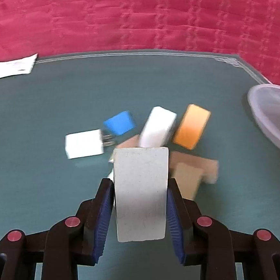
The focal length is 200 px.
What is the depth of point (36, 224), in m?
0.171
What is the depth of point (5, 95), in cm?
35.7
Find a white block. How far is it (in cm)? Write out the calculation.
Pixel: (157, 126)
Endpoints: (144, 124), (169, 135)
Apparent span = √((169 - 144)² + (135 - 124)²) = 27 px
Actual span ≈ 3.5 cm
Depth = focal length · actual span / apparent span = 200 · 3.5 / 27 = 25.9 cm
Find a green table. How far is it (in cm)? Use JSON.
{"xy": [9, 179], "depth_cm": 20.9}
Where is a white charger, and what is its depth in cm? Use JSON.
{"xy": [84, 143], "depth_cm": 23.6}
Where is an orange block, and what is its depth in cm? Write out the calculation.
Pixel: (192, 125)
Endpoints: (181, 146), (201, 107)
Apparent span = √((201 - 181)² + (146 - 107)²) = 44 px
Actual span ≈ 6.0 cm
Depth = focal length · actual span / apparent span = 200 · 6.0 / 44 = 27.3 cm
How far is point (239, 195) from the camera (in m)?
0.209
